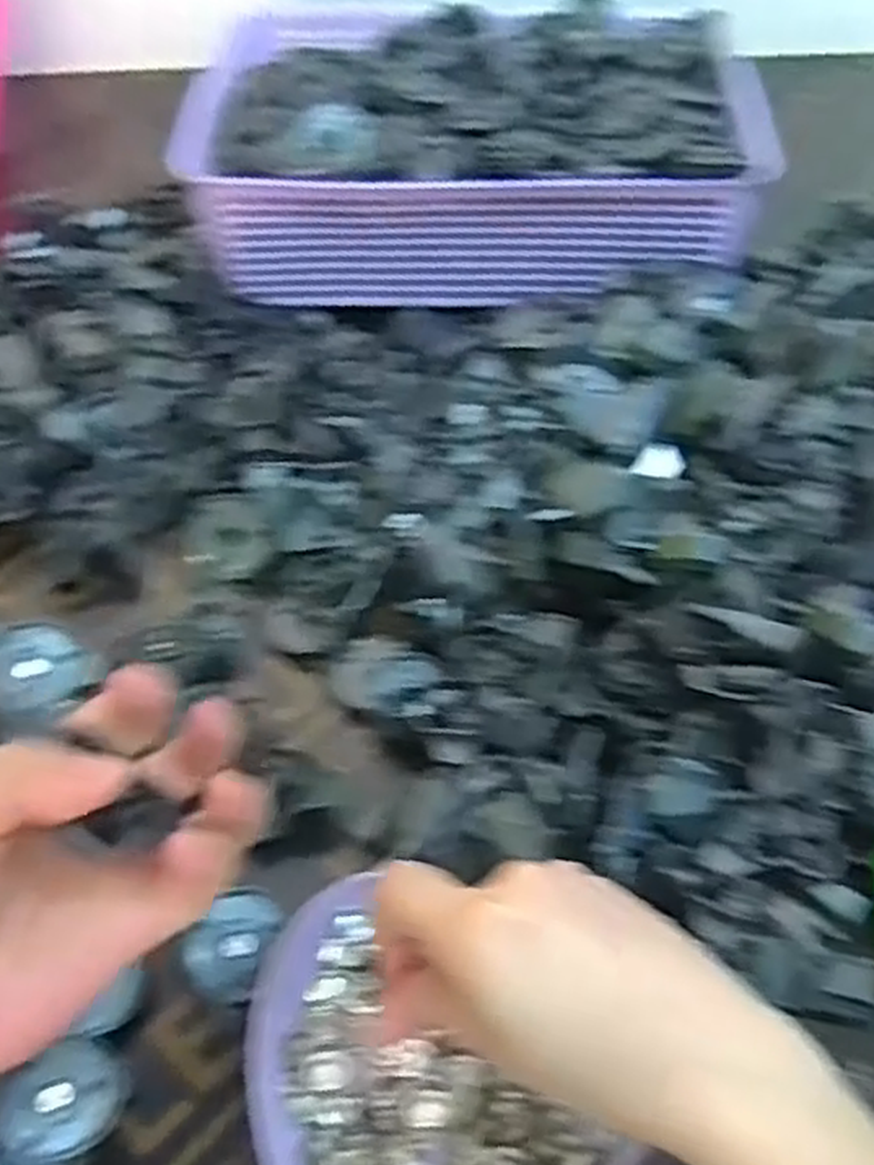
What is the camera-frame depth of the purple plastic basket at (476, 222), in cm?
66.6
